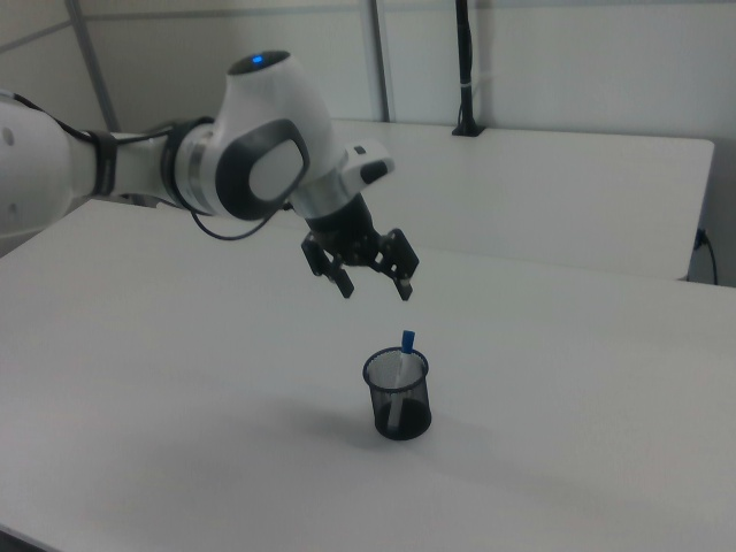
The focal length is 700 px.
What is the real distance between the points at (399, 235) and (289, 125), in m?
0.204
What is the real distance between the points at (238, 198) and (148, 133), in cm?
14.7
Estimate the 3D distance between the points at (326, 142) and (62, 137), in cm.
28.2
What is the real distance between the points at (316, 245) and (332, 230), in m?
0.088
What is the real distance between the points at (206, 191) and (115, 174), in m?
0.098
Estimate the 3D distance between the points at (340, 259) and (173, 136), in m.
0.254
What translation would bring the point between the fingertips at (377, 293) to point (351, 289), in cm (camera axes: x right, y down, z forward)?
-3.6, -0.6, 2.5
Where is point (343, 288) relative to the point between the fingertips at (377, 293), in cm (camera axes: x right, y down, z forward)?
-4.6, -0.8, 0.8
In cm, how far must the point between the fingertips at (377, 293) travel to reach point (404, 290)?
5.2
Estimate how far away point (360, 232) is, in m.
0.832
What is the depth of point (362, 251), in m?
0.861
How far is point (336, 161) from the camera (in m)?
0.776
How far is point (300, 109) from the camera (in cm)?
72.4
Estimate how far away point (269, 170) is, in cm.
69.5
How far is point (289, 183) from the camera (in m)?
0.714
